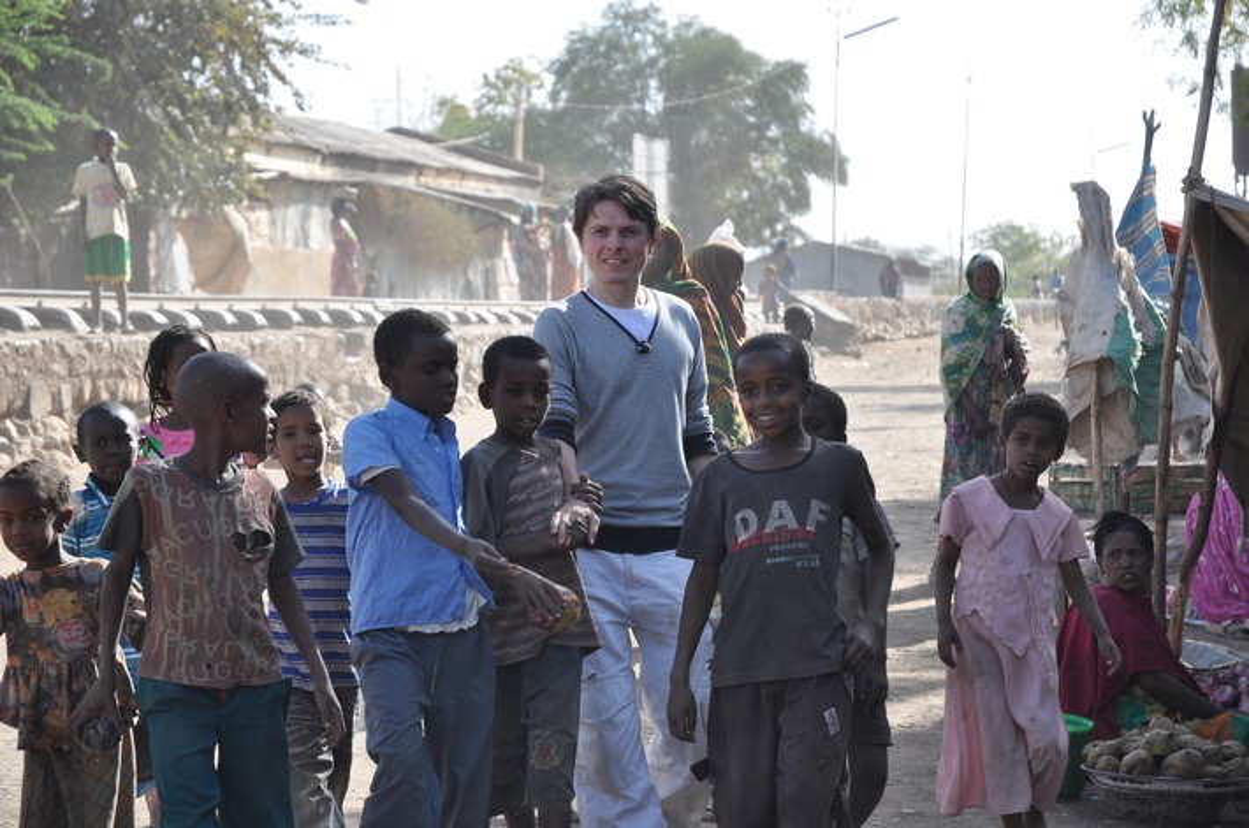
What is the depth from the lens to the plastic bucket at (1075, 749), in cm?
615.6
